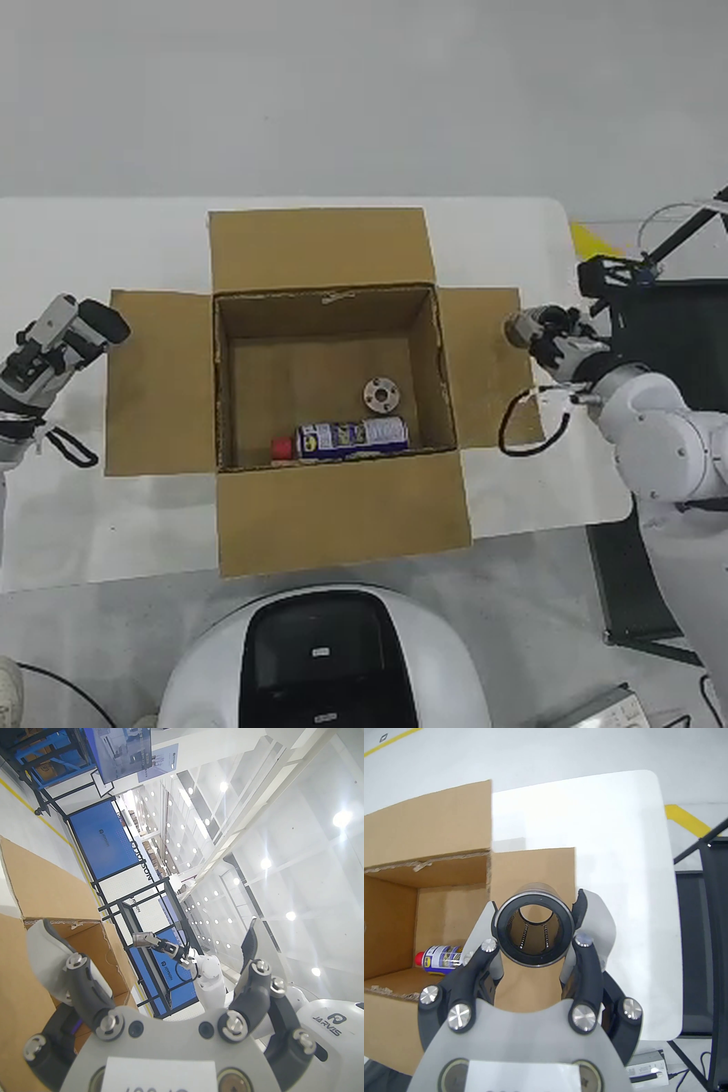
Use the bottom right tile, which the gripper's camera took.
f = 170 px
Not the pixel distance, the real one: how far is the surface at (551, 976) from the bearing at pixel (534, 957)? Reply in plain English. Answer: approx 12.1 cm
Estimate how far from the lens the bearing at pixel (534, 957) is. Reply in plain English. Answer: 10.7 cm from the camera.
Camera-to-surface at (576, 978) range? Reply in plain English. Answer: Estimated at 8.1 cm.
How far into the scene is the surface at (705, 800), counting from the camera? Reply in plain English. Answer: 96.2 cm from the camera.
Camera-to-surface at (382, 876) range? Reply in plain English. Answer: The camera is 30.2 cm from the surface at (382, 876).
What's the depth to the surface at (551, 976)? Reply in plain English. Answer: It's roughly 21.4 cm from the lens.
What's the distance to the surface at (641, 765) from the camera position? Reply in plain English. Answer: I'd say 103.6 cm.
Is the surface at (364, 777) farther from the camera than the surface at (413, 829), or is it the other way around? Reply in plain English. Answer: the surface at (364, 777)
